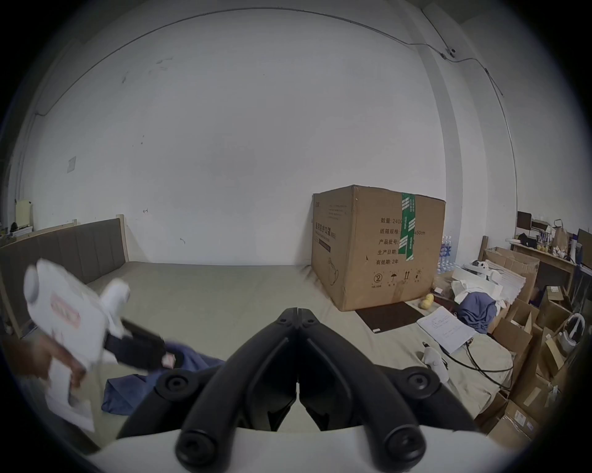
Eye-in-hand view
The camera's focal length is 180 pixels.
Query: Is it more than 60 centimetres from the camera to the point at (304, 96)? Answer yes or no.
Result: Yes.
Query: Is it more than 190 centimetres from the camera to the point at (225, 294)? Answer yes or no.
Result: No.
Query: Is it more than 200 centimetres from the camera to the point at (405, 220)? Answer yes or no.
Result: No.
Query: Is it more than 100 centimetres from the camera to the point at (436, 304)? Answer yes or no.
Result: No.
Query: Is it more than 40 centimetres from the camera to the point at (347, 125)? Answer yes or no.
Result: Yes.
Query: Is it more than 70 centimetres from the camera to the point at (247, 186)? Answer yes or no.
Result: Yes.
